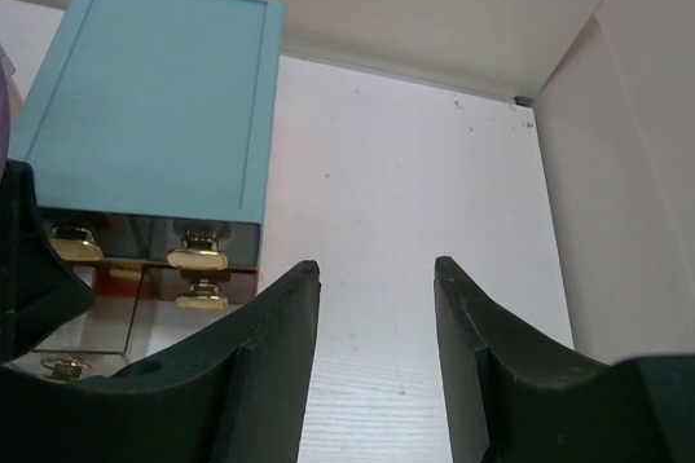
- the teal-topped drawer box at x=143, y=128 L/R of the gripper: left
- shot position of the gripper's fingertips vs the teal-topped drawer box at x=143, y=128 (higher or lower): lower
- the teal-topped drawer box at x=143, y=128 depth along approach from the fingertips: 18.3 centimeters
